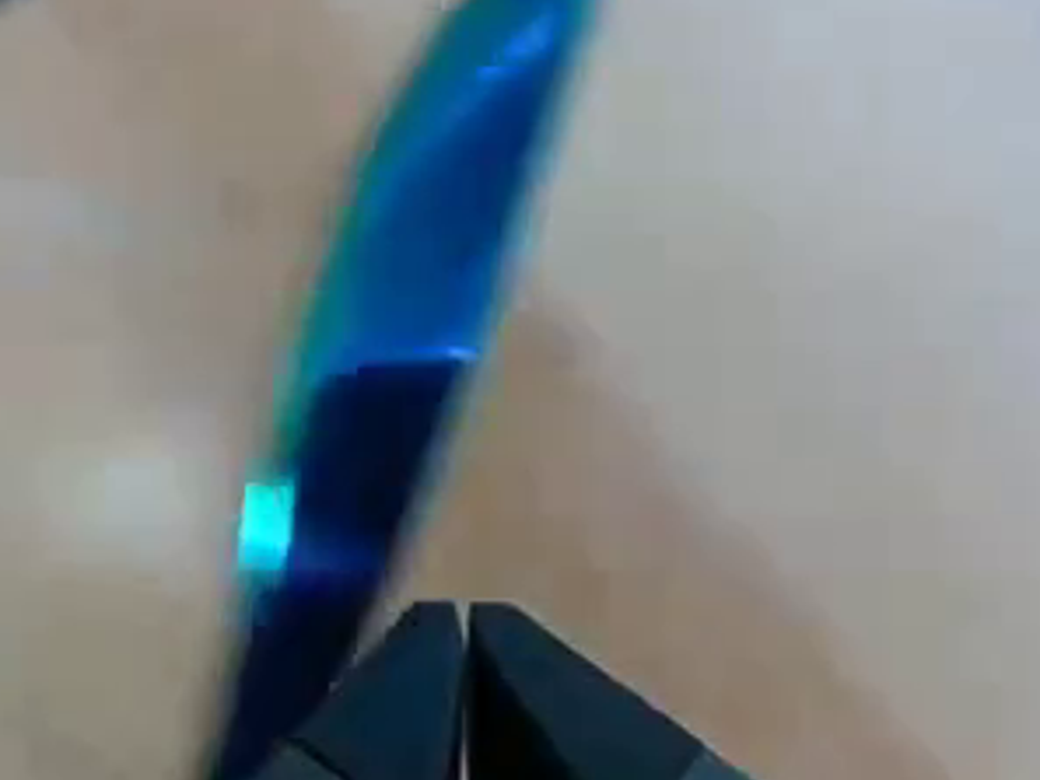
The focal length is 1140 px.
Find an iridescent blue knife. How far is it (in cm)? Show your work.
Pixel: (411, 285)
Edge pixels: (302, 333), (460, 390)
Size in the image = sqrt((460 - 302)^2 + (390 - 333)^2) = 168 px
Physical size: about 2.1 cm
Distance from the camera = focal length * physical size / size in the image = 1140 * 2.1 / 168 = 14.2 cm
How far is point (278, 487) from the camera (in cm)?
14.0
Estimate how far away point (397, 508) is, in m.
0.139
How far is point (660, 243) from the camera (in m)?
0.141
